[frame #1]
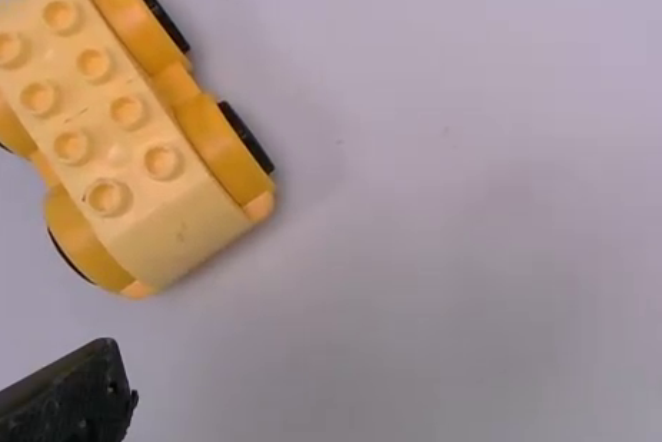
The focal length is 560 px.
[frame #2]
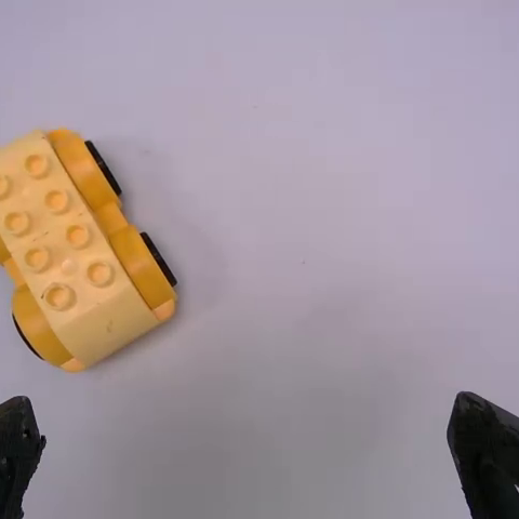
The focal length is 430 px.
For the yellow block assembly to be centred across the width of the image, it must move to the right.
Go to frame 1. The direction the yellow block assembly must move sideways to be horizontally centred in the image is right.
